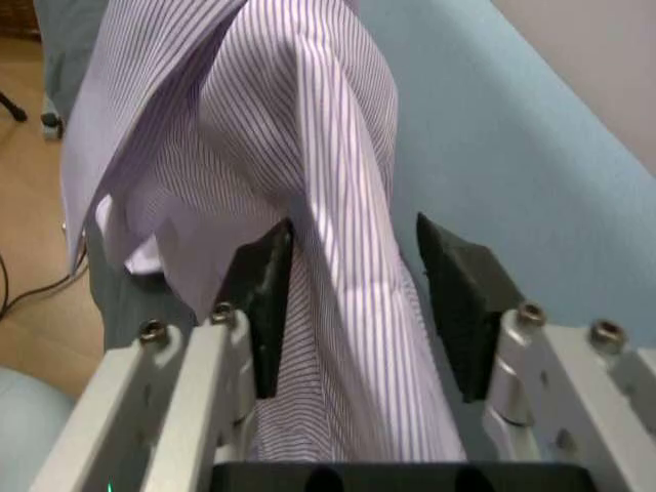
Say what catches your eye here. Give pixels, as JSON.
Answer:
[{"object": "striped fabric", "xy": [205, 123]}]

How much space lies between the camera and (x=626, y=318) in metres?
0.47
